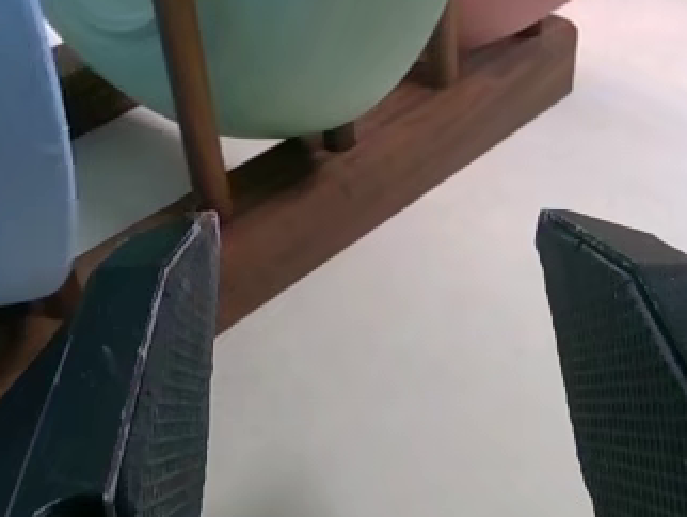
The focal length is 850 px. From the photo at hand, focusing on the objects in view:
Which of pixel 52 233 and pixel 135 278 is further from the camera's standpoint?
pixel 52 233

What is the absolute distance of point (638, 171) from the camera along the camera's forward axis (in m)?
0.217

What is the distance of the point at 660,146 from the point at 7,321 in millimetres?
167

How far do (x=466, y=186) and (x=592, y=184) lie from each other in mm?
31

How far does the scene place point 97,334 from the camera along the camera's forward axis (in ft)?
0.236

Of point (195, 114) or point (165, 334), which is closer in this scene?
point (165, 334)

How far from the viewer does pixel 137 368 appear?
0.068 m

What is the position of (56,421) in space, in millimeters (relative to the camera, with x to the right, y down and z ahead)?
(-22, 12, 65)

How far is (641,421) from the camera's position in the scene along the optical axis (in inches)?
3.02

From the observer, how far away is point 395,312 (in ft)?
0.605

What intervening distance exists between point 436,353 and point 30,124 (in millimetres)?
101

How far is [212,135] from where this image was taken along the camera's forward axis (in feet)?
0.543

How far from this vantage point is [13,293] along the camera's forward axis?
13.5 centimetres

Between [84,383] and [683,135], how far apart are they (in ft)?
0.659

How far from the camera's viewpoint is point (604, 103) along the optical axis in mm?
243

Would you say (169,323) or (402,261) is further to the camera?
(402,261)

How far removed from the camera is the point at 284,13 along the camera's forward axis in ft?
0.472

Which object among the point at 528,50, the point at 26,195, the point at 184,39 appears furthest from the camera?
the point at 528,50

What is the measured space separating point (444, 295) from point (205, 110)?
0.219 ft

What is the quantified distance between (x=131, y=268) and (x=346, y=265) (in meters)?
0.116

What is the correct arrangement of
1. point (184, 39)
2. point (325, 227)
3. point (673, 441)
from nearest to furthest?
1. point (673, 441)
2. point (184, 39)
3. point (325, 227)

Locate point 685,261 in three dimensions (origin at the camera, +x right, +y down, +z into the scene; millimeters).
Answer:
(32, 0, 81)

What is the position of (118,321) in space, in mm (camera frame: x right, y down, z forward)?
(-20, 5, 73)
